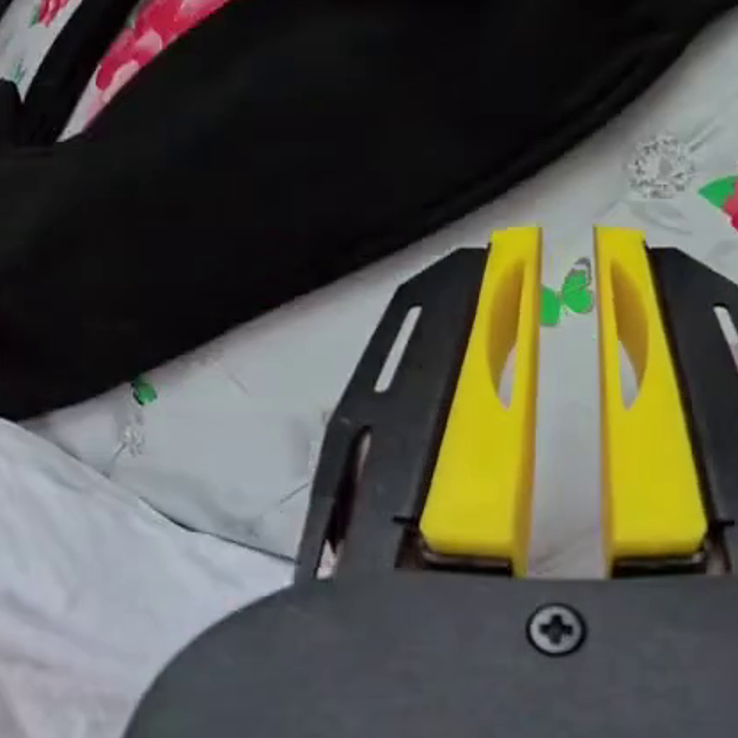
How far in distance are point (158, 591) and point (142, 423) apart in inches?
6.53

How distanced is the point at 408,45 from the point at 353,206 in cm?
10.5

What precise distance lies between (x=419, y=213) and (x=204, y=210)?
0.161 metres

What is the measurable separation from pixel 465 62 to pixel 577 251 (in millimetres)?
130

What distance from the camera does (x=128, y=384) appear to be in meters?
0.464

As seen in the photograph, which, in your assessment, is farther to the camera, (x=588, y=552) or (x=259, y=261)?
(x=259, y=261)

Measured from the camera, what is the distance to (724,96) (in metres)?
0.195

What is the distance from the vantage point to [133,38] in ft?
1.454

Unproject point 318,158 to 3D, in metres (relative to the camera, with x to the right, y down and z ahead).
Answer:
(-0.037, -0.129, 0.301)

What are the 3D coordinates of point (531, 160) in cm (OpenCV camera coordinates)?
(8.9, -11.6, 25.3)

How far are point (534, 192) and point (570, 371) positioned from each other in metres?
0.105

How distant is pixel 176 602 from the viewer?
1.510 ft

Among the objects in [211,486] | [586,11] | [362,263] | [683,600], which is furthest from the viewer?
[211,486]

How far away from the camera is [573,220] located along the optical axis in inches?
9.89

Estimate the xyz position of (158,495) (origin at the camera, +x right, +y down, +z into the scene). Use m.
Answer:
(-0.198, 0.122, 0.461)

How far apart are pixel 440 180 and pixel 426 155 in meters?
0.018

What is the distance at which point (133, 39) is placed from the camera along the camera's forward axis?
1.454 ft

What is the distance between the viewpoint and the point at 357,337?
1.078 feet

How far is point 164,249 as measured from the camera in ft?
1.228

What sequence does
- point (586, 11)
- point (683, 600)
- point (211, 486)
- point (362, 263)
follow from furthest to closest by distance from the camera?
point (211, 486) > point (362, 263) > point (586, 11) > point (683, 600)

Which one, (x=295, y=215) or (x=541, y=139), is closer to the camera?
(x=541, y=139)

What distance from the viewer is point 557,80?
23.3 cm
